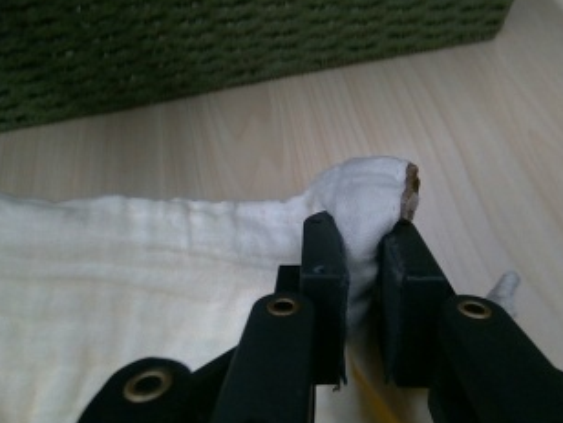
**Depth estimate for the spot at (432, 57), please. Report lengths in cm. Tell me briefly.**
Roughly 28.3 cm.

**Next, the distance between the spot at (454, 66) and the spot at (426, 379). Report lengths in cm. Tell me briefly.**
The distance is about 26.4 cm.

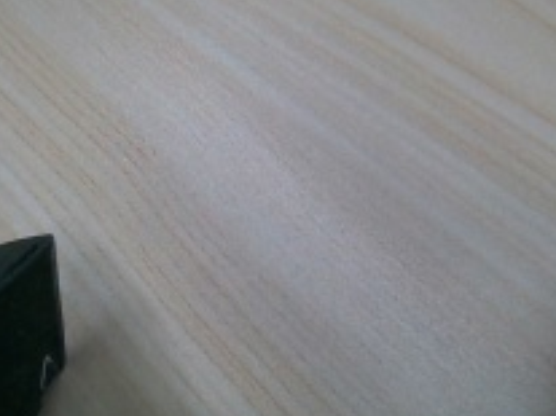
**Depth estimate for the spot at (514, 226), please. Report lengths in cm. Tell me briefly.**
Roughly 10.9 cm.

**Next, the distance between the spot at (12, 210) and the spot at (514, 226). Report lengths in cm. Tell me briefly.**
The distance is about 9.5 cm.

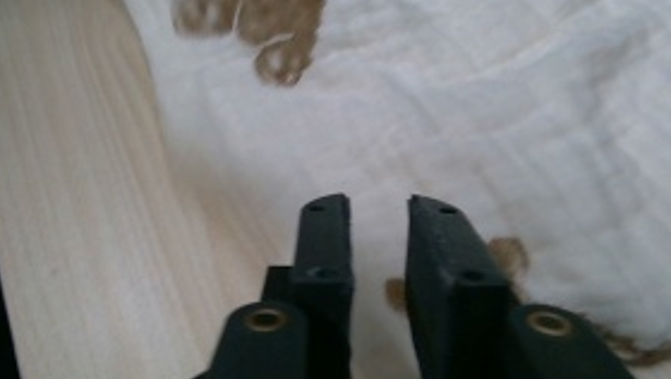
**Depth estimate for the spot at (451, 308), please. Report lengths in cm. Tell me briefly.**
Roughly 7.3 cm.

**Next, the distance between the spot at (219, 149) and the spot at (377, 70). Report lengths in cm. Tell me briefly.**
The distance is about 6.2 cm.

